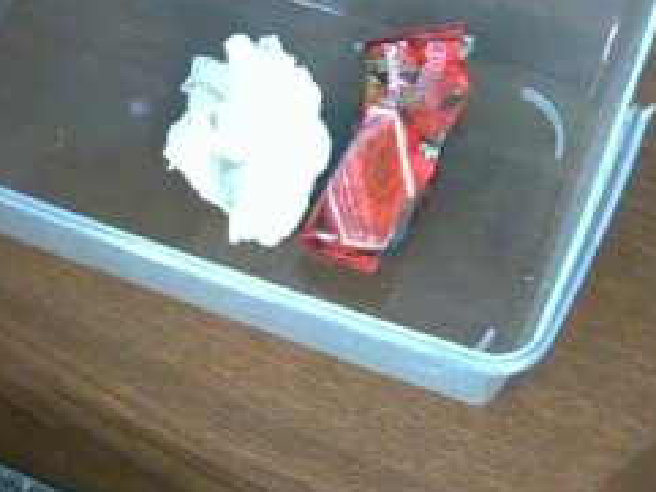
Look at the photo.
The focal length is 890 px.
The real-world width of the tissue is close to 7 centimeters.
